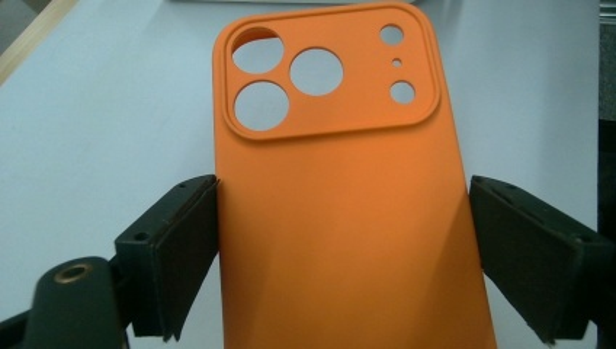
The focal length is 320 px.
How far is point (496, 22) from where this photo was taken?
22.1 cm

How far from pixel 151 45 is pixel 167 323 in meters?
0.30

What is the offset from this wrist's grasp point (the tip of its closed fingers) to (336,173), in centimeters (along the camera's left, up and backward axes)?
(0.2, 0.8, 2.7)

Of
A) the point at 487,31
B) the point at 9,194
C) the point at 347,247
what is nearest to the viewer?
the point at 347,247

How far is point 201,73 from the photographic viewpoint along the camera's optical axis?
265 millimetres

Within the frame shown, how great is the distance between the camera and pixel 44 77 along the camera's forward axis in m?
0.31

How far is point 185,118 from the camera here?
0.25 m

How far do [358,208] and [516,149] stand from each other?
0.474ft

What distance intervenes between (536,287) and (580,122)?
16.7cm

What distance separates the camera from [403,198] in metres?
0.09

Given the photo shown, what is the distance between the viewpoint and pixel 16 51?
14.92 inches

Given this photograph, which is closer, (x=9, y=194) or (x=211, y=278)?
(x=211, y=278)

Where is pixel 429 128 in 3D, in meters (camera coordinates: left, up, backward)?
(-0.034, 0.013, -0.089)

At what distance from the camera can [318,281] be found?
0.08 metres

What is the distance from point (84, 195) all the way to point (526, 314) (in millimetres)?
274

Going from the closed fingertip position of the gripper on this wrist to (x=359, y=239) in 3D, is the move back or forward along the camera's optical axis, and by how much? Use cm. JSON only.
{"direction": "back", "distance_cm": 3.0}

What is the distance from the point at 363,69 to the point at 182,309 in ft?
0.25

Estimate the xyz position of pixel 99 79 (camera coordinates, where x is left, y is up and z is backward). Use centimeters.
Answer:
(19.5, 8.9, -29.3)

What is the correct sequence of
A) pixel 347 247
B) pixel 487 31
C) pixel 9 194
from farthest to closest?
pixel 9 194 → pixel 487 31 → pixel 347 247

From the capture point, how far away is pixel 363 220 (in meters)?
0.09

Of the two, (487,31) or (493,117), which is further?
(487,31)

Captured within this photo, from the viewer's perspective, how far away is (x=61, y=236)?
224mm

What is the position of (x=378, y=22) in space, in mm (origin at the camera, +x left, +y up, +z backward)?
(-21, 46, -95)

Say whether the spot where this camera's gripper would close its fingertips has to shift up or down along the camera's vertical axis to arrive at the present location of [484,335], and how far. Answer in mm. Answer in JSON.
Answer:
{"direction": "down", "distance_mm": 34}

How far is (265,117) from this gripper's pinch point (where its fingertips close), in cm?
13.4

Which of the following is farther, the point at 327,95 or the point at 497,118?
the point at 497,118

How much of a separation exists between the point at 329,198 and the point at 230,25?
0.199ft
